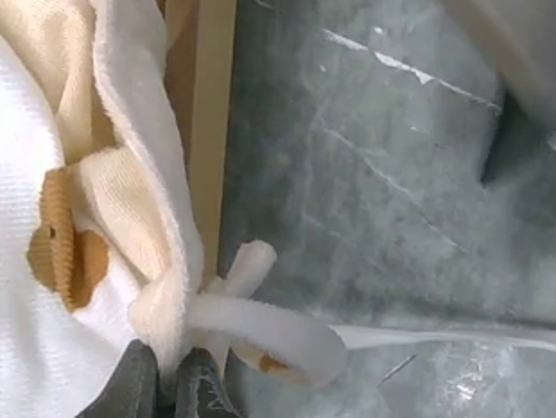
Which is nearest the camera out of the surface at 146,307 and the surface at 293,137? surface at 146,307
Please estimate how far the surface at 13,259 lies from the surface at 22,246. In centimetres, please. 0.4
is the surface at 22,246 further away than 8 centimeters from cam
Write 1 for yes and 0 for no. 1
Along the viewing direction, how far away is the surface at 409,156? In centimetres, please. 27.5
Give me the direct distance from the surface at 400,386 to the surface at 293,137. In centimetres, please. 10.6
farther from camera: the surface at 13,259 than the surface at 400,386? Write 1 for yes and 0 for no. 0
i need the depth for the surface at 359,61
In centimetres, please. 27.6
